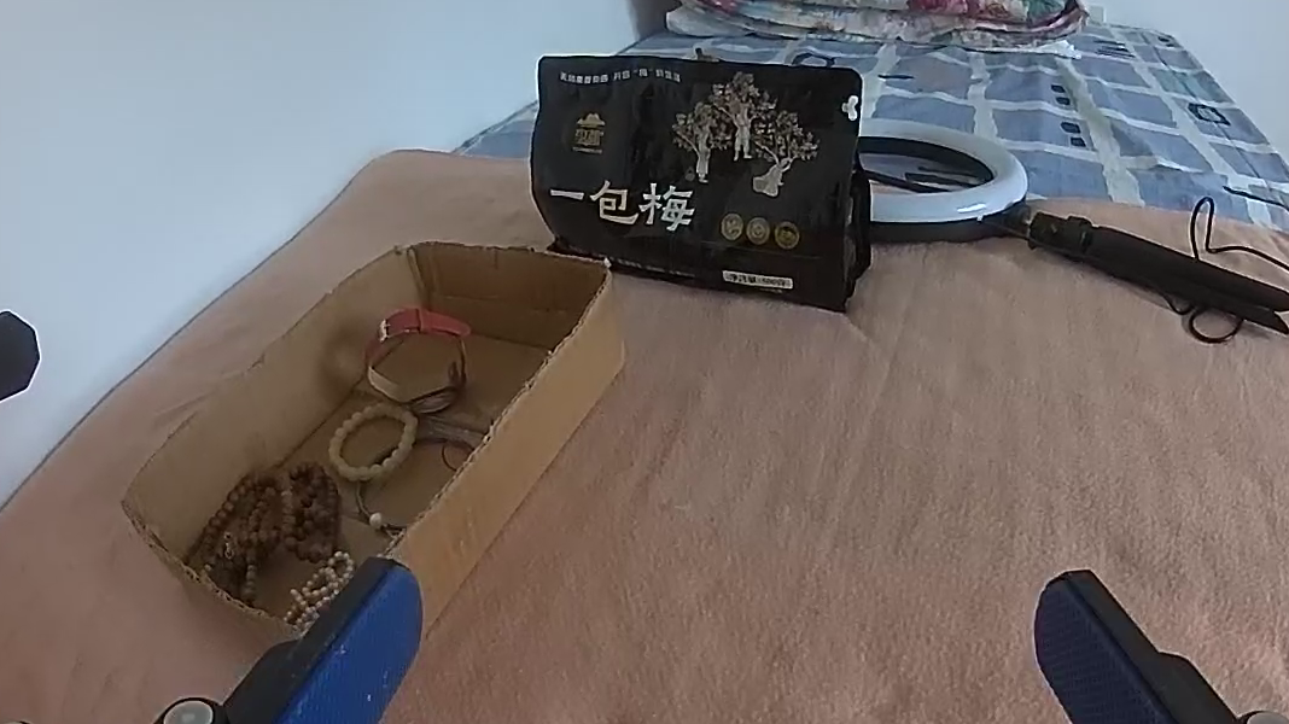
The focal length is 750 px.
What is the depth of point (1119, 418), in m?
0.37
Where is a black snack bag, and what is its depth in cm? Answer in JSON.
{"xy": [699, 171], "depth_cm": 47.6}
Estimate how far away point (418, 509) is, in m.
0.34
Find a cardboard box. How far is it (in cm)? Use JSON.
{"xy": [531, 330], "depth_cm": 45.0}
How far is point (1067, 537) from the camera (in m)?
0.31
